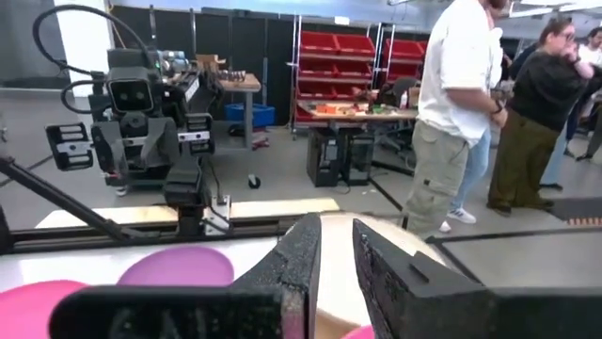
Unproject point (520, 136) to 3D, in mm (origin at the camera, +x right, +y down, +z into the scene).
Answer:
(1670, -275, 2320)

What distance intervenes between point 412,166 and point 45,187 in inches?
137.85

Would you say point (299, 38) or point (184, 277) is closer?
point (184, 277)

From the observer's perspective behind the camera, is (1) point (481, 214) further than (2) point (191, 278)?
Yes

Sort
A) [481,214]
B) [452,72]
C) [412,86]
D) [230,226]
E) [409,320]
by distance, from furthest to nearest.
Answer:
[412,86] > [481,214] > [452,72] > [230,226] > [409,320]

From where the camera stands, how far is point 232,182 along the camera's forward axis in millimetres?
2981

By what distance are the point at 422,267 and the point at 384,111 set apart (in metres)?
3.331

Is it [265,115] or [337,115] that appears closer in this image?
[337,115]

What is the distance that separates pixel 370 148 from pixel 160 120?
9.716ft

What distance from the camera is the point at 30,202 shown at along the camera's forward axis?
7.659 feet

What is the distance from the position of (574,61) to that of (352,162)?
1901 mm

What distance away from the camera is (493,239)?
2260 millimetres

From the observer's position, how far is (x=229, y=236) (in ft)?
2.235

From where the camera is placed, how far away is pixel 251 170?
327.8 cm

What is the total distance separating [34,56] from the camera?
4069mm

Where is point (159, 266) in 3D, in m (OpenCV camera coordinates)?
(-0.270, 0.179, 0.575)

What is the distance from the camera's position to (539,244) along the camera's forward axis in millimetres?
2243

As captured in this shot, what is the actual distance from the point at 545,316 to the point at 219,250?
65.9 centimetres

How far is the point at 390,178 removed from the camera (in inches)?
131.28

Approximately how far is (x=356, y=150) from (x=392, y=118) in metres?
0.480

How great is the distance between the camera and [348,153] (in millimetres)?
3081

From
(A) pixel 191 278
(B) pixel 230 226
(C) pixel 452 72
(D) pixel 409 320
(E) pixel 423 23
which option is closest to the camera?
(D) pixel 409 320

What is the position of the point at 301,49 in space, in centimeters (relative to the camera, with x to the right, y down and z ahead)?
(-1.0, -159.7, 398.4)
